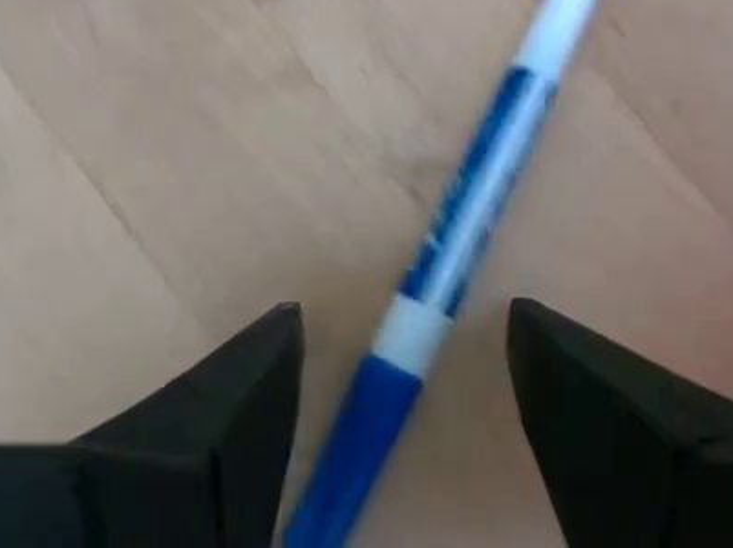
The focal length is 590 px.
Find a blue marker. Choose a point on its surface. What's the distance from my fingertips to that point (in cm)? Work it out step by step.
Where the fingertips would meet: pixel (399, 323), depth ~ 10.9 cm
Blue marker: pixel (459, 247), depth ~ 11.0 cm
Forward = object depth - fingertip depth = 11.0 - 10.9 = 0.1 cm
Right of the fingertips ~ 1.1 cm
Down from the fingertips ~ -1.4 cm
Straight-line distance = sqrt(forward**2 + right**2 + down**2) = sqrt(0.1**2 + 1.1**2 + (-1.4)**2) = 1.8 cm
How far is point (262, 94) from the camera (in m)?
0.117
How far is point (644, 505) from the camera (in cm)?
6.5
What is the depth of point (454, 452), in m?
0.108
